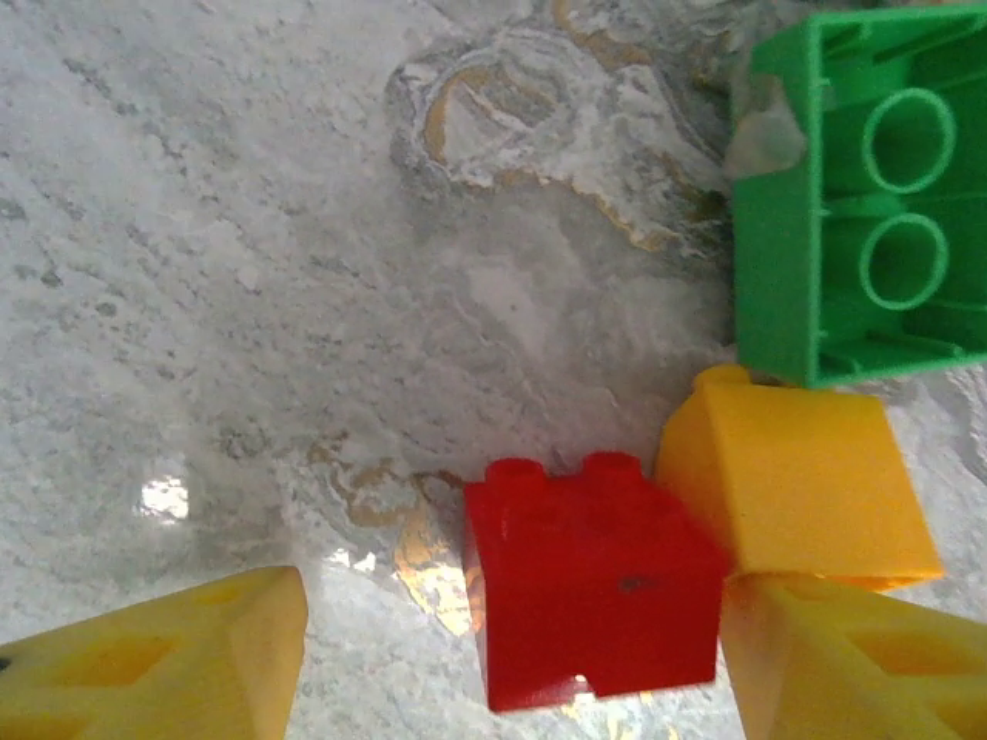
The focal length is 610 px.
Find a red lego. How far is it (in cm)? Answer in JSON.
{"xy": [594, 578], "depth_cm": 7.6}
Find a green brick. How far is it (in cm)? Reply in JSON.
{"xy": [861, 242], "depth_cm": 8.2}
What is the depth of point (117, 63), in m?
0.082
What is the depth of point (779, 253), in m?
0.086
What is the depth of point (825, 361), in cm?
8.8
